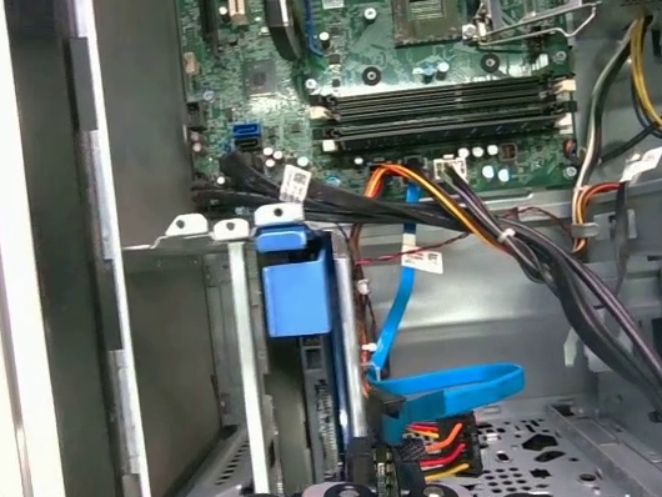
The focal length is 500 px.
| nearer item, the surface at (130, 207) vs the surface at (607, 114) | surface at (130, 207) |
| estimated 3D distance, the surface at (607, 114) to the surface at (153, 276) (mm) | 291 |
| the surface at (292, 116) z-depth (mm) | 321 |
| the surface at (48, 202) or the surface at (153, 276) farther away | surface at (153, 276) |
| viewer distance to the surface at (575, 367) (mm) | 321 |
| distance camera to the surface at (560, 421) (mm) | 287 |
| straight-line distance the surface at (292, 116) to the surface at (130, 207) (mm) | 144 |
